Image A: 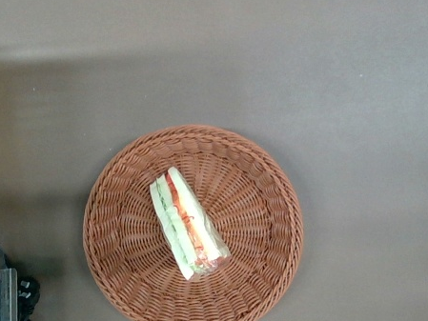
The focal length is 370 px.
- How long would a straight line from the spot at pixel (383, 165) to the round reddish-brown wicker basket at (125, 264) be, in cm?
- 40.1 cm
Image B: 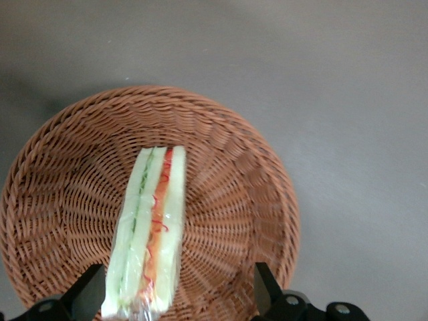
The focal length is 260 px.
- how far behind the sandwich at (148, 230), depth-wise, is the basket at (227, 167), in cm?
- 7.7 cm
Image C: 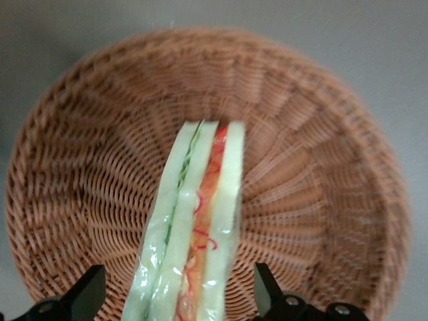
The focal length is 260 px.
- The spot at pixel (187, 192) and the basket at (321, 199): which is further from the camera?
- the basket at (321, 199)
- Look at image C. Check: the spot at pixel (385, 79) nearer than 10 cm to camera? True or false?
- false
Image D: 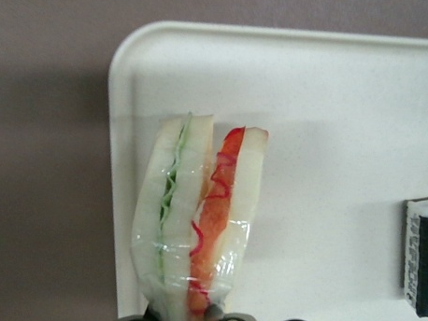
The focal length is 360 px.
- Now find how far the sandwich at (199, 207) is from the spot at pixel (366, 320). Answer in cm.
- 18.9 cm
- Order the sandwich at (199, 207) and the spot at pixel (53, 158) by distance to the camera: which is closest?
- the sandwich at (199, 207)
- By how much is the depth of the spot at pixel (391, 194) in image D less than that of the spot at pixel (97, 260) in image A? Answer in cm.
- 26.5 cm
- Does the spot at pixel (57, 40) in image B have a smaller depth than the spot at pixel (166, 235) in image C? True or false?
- false
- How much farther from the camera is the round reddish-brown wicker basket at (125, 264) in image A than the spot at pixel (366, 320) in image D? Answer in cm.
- 27.3 cm
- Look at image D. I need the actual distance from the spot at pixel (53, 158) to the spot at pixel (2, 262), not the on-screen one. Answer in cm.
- 8.1 cm
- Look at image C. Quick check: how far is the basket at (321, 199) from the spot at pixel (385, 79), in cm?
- 10.6 cm
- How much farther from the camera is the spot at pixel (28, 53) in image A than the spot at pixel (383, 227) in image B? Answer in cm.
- 21.1 cm
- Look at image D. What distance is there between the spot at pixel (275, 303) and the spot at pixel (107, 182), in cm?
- 13.9 cm
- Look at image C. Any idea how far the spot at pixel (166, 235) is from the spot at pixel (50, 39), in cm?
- 19.9 cm
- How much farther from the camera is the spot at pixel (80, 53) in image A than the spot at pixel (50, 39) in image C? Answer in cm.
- 30.8 cm
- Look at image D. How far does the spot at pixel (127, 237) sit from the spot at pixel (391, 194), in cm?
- 17.0 cm
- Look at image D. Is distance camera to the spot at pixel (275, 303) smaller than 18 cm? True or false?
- false
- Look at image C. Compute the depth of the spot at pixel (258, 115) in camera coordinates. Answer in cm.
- 19.9 cm
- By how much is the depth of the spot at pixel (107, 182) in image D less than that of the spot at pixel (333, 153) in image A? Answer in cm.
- 31.0 cm
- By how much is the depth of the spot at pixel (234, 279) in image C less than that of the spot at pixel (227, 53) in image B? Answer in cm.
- 5.2 cm
